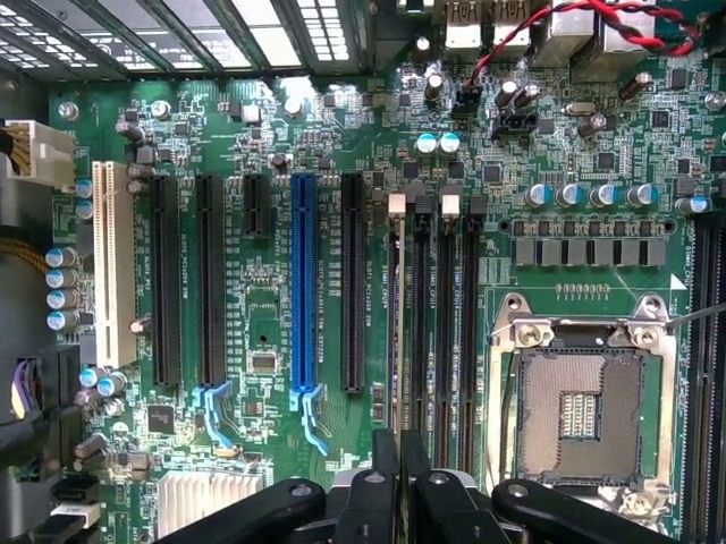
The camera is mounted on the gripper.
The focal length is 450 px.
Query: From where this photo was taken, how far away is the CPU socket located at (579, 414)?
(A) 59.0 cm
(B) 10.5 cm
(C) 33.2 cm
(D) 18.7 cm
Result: D
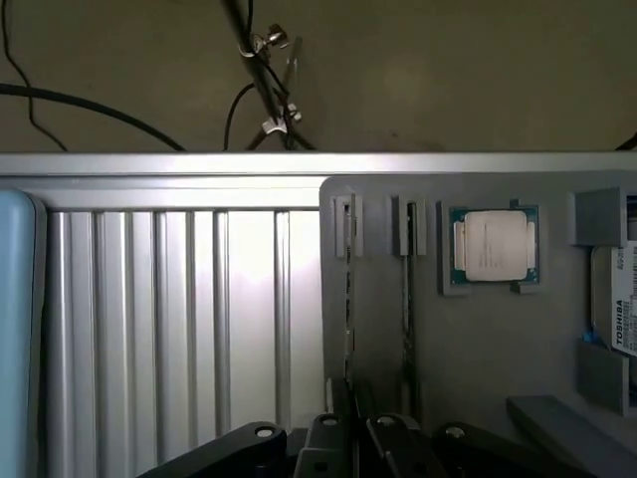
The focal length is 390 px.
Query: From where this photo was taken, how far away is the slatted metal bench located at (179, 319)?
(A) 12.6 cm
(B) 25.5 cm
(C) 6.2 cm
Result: B
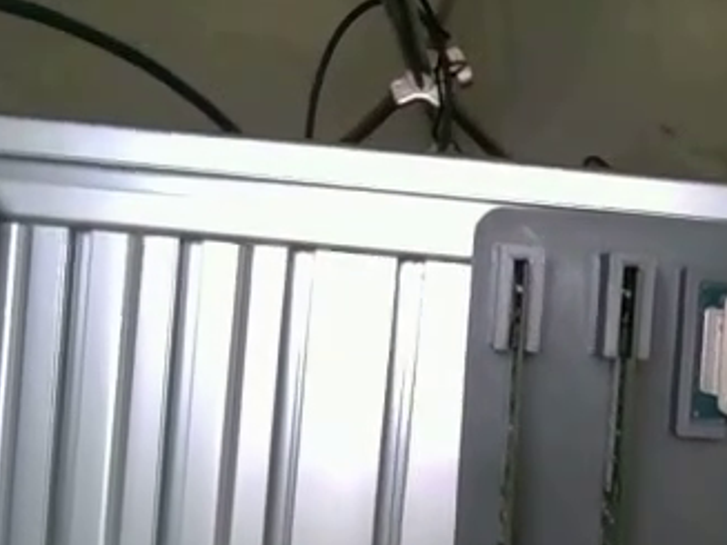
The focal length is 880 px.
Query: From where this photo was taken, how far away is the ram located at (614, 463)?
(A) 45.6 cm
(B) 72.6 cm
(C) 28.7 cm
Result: C
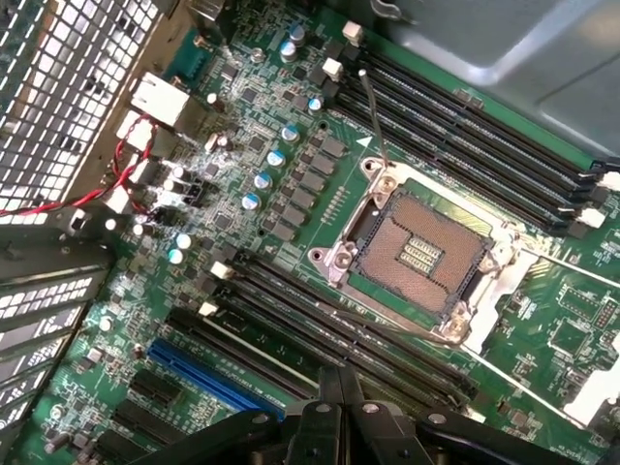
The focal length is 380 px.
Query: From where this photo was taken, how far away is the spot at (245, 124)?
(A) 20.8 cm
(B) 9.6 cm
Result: A
